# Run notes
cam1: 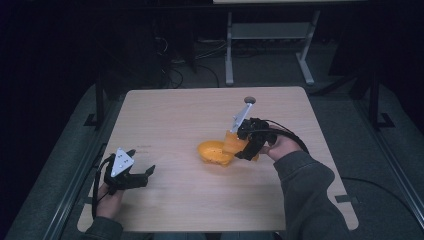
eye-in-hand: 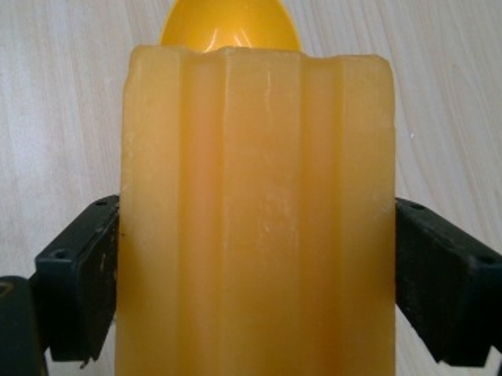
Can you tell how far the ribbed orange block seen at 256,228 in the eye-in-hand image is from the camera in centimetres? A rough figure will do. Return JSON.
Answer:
{"estimate_cm": 8}
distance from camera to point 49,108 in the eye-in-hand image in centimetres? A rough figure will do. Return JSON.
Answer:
{"estimate_cm": 19}
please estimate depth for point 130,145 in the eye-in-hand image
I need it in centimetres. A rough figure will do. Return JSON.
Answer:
{"estimate_cm": 8}
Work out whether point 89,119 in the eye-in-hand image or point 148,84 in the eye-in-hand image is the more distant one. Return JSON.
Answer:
{"estimate": "point 89,119 in the eye-in-hand image"}
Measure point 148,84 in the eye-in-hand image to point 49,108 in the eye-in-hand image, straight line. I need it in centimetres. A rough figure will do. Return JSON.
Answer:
{"estimate_cm": 15}
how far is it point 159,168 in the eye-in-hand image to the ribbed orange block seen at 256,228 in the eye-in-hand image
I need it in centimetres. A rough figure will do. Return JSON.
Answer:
{"estimate_cm": 3}
